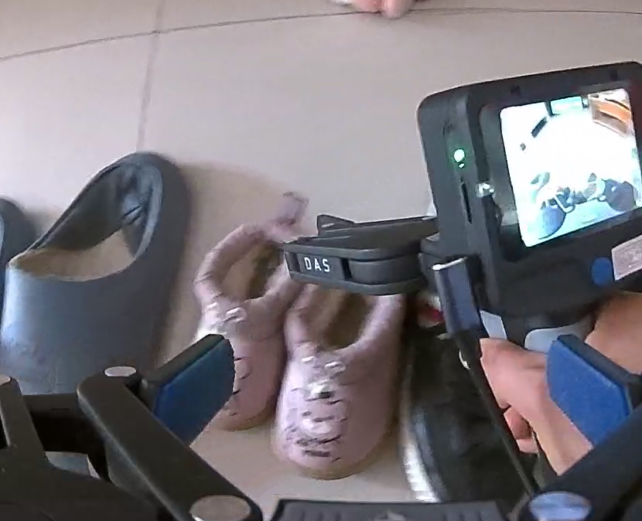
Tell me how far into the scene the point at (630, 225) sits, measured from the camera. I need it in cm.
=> Roughly 19.6 cm from the viewpoint.
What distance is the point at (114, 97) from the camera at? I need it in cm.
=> Looks like 52.3 cm.
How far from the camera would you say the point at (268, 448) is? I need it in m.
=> 0.387 m or so.
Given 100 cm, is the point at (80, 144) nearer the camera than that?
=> Yes
